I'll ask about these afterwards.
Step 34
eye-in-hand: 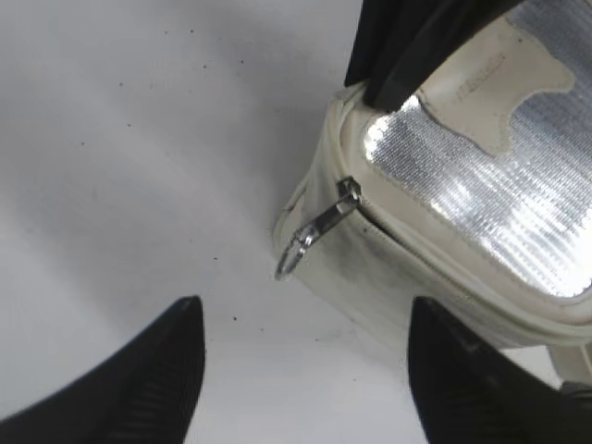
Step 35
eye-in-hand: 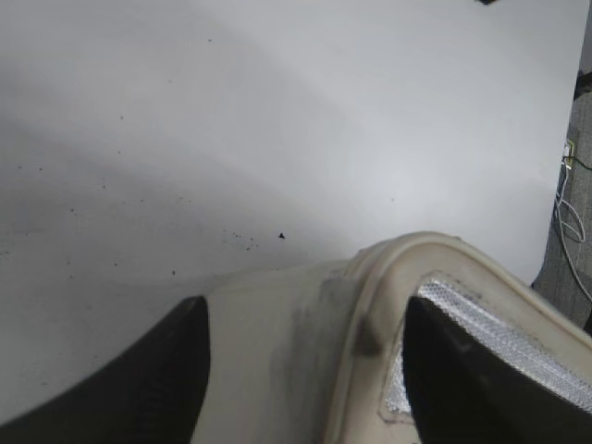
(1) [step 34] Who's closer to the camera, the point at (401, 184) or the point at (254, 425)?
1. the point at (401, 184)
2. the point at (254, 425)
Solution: 1
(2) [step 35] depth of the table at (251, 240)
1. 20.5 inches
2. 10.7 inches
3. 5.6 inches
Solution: 2
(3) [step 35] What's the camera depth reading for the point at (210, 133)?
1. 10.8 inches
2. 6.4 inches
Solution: 1
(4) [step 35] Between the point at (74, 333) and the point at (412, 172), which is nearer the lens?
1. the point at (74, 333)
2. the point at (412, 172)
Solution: 1
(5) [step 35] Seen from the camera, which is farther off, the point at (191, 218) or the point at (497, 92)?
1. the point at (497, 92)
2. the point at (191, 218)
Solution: 1
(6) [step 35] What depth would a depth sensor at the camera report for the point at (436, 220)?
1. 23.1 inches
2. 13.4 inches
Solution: 2
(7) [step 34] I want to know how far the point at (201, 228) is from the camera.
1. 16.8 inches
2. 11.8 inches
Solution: 2
